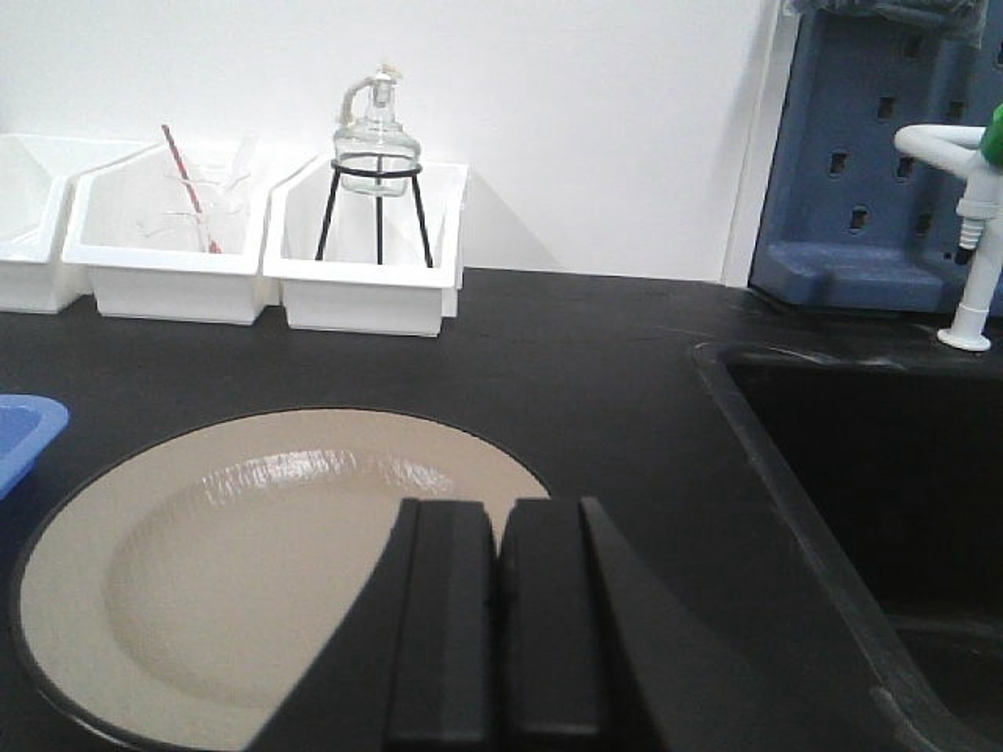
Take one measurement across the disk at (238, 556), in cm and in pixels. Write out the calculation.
Physical size ≈ 19.7 cm
Edges: (68, 698), (405, 417)
Size in pixels = √((405 - 68)² + (698 - 417)²) = 439 px
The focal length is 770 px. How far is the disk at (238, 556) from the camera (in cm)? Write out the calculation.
Distance from the camera = focal length × physical size / size in pixels = 770 × 19.7 / 439 = 34.6 cm
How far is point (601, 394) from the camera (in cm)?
58.7
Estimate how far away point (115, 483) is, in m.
0.359
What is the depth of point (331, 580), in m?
0.338
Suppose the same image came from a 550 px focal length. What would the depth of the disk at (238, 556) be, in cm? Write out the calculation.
Distance from the camera = focal length × physical size / size in pixels = 550 × 19.7 / 439 = 24.7 cm
